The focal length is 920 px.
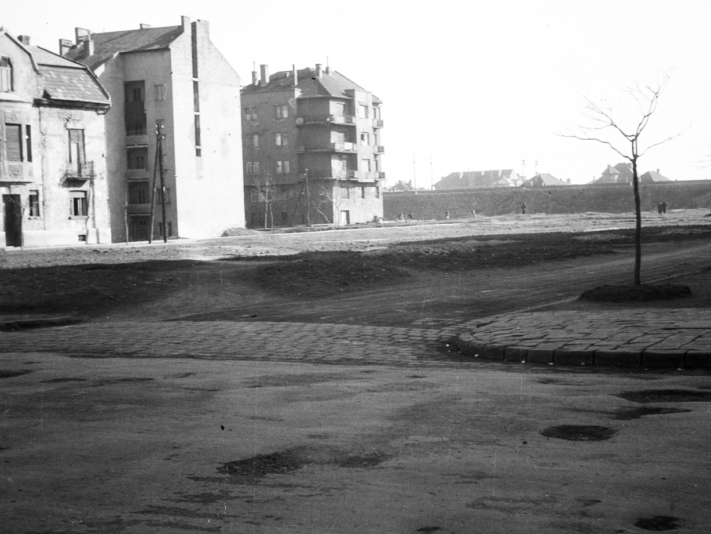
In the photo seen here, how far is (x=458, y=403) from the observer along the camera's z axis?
7.53 metres

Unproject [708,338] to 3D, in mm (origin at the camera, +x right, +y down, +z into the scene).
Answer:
(3819, 776, 9907)

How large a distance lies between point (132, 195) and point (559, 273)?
179ft

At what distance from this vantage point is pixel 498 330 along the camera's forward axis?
11.9 metres

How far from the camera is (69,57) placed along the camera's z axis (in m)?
73.5

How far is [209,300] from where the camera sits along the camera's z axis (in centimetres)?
1979

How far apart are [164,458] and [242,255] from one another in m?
26.8

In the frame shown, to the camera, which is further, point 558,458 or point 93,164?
point 93,164

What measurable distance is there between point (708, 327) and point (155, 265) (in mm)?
17879

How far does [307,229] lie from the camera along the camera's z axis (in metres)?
74.9

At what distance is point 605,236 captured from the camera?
39630 mm

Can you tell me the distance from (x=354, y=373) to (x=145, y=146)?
65113mm

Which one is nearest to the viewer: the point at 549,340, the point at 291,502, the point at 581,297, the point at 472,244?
the point at 291,502

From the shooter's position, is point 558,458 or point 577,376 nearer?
point 558,458

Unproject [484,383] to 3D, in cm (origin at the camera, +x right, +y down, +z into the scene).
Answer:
(119, 107, 850)

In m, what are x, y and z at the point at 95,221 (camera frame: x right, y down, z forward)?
(-16.69, -2.90, 59.76)

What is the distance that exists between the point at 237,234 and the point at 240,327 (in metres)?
58.8

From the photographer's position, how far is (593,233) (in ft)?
141

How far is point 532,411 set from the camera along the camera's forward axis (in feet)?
23.1

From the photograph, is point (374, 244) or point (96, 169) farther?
point (96, 169)

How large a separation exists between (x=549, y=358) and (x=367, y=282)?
13.0m

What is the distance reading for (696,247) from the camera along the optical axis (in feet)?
110

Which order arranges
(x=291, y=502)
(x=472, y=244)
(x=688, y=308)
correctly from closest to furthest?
(x=291, y=502)
(x=688, y=308)
(x=472, y=244)
